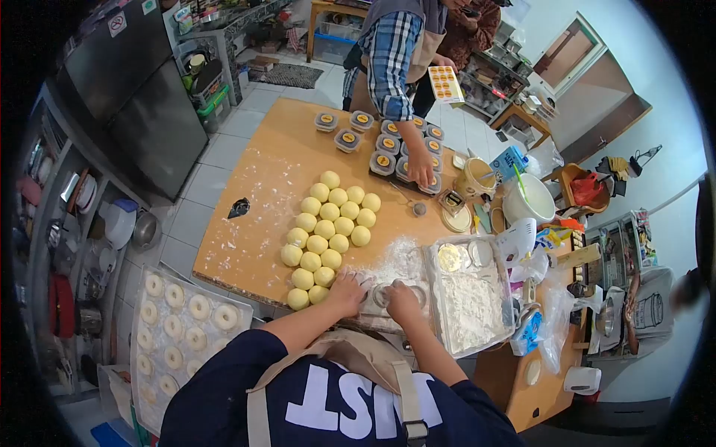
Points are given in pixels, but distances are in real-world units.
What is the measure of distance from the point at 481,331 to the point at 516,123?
264.7cm

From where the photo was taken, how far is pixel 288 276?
584 millimetres

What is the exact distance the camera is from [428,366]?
1.288ft

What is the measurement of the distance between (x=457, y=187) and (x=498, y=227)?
238mm

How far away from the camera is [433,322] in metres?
0.621

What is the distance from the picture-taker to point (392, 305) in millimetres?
506

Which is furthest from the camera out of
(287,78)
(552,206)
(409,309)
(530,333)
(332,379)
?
(287,78)

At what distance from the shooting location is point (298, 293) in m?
0.556

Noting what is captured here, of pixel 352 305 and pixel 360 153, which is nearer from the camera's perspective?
pixel 352 305

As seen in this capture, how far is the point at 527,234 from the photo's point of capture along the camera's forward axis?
610 millimetres

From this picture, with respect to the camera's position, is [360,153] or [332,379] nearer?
[332,379]

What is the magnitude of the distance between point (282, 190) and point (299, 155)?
140 millimetres

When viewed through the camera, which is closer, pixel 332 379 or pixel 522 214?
pixel 332 379

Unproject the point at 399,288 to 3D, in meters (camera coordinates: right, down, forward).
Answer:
(0.084, 0.131, 0.515)

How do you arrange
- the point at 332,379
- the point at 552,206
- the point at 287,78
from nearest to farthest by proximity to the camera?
the point at 332,379 → the point at 552,206 → the point at 287,78

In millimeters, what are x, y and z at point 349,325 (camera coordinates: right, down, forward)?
(-36, 250, 576)

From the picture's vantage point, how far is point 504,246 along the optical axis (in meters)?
0.686

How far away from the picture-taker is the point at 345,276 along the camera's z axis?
22.47 inches

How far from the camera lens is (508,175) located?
2.505ft

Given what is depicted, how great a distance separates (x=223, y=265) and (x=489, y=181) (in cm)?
90.4

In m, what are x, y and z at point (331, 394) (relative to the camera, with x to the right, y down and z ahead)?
(-0.034, 0.171, 0.196)

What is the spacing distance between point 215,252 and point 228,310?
6.71 inches

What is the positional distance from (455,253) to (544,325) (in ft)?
1.614
